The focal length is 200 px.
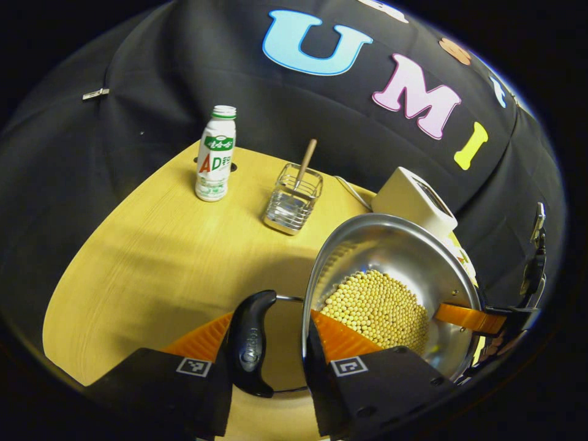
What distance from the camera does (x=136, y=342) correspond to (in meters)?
0.126

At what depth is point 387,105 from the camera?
49.4 centimetres

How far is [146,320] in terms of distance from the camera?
15.4 centimetres

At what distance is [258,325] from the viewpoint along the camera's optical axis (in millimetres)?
98

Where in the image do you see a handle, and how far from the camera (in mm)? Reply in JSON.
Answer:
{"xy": [250, 343], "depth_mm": 83}

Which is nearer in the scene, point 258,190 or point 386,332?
point 386,332

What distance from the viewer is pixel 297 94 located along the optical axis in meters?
0.476

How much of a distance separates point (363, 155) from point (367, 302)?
23.06 inches

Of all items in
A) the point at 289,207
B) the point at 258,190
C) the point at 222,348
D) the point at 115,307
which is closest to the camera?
the point at 222,348

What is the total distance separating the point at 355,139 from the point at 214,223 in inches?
21.22

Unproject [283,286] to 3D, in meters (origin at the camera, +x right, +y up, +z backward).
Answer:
(-0.014, -0.110, -0.273)

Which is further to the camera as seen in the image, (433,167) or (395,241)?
(433,167)

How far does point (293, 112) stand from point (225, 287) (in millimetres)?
567

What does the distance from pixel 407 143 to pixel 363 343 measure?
75.0 centimetres

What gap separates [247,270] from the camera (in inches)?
10.68

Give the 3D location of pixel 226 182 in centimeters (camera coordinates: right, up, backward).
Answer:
(-12.4, 8.2, -34.2)

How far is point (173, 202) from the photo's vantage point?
0.307 meters

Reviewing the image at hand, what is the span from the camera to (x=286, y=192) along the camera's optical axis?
1.010 feet
